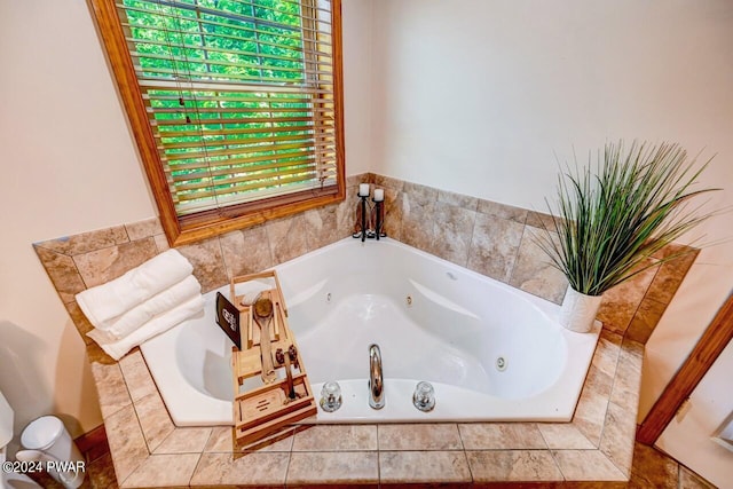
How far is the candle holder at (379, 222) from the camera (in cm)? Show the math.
Opposite edges: (377, 201), (380, 239)
Real size ~ 26.1 cm
Size in pixels = sqrt((380 - 377)**2 + (239 - 201)**2) = 38 px
Focal length ~ 290 px
Depth = focal length * real size / size in pixels = 290 * 26.1 / 38 = 199.2 cm
